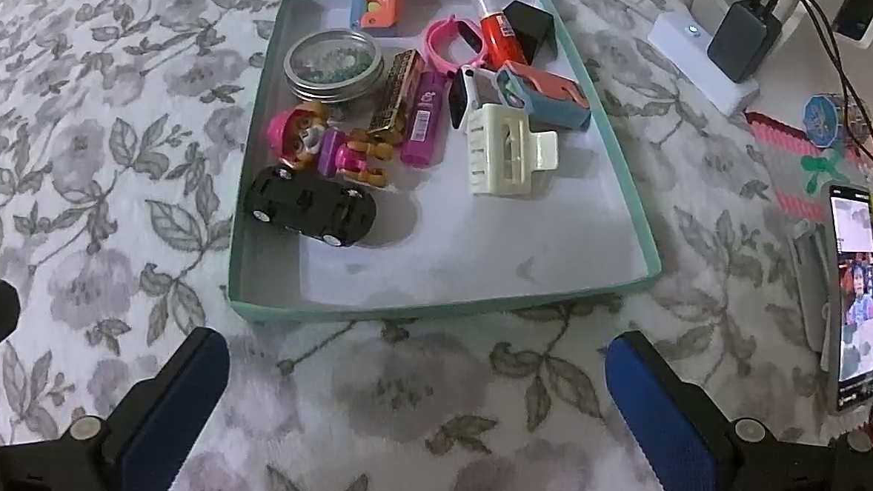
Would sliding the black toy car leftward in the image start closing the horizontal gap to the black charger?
no
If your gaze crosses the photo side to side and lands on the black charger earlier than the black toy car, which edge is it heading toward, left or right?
left
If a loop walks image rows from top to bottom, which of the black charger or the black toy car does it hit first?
the black charger
